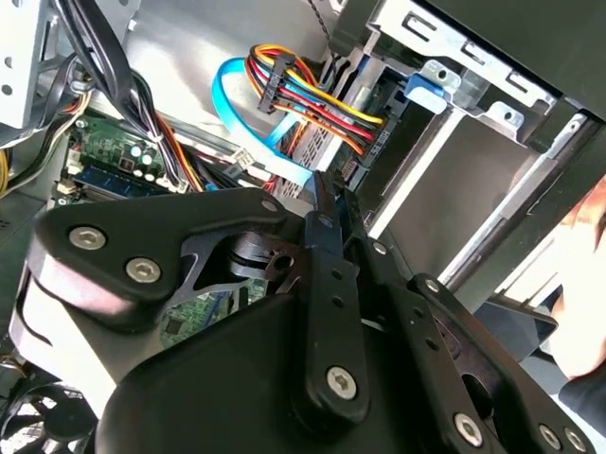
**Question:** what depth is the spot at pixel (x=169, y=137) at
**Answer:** 0.240 m

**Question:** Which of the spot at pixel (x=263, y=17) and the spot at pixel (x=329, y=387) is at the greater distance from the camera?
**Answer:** the spot at pixel (x=263, y=17)

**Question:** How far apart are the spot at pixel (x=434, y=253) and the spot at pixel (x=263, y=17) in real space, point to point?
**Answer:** 0.205 m

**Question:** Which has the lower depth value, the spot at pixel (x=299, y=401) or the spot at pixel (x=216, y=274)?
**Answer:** the spot at pixel (x=299, y=401)

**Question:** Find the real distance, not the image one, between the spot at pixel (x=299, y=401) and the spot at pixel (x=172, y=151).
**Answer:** 0.213 m

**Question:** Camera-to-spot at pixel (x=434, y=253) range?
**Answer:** 0.234 m

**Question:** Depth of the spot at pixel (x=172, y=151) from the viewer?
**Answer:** 0.242 m

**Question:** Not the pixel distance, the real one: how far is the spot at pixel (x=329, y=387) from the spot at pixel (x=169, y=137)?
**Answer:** 0.215 m

